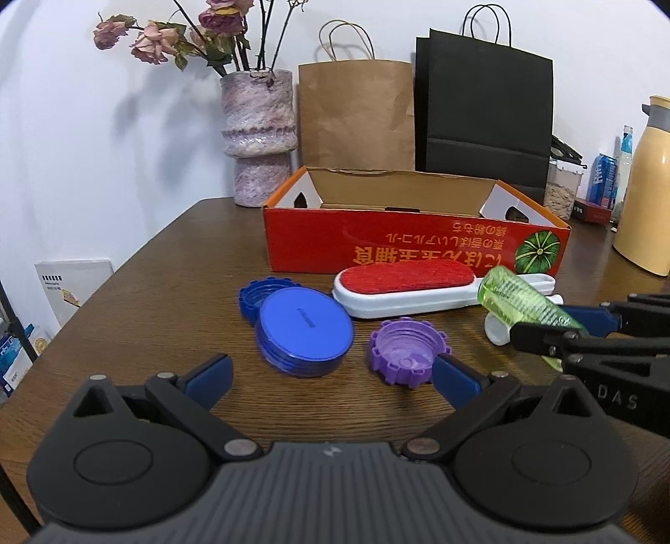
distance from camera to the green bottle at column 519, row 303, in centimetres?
I'd estimate 17.3 centimetres.

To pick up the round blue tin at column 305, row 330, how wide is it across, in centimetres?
Best guess: 6.4 centimetres.

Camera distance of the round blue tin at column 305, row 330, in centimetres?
19.9 centimetres from the camera.

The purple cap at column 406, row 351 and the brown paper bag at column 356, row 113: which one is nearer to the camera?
The purple cap is nearer the lens.

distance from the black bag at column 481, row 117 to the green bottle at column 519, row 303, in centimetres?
approx 41.8 centimetres

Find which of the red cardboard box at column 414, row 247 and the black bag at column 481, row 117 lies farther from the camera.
The black bag is the farther one.

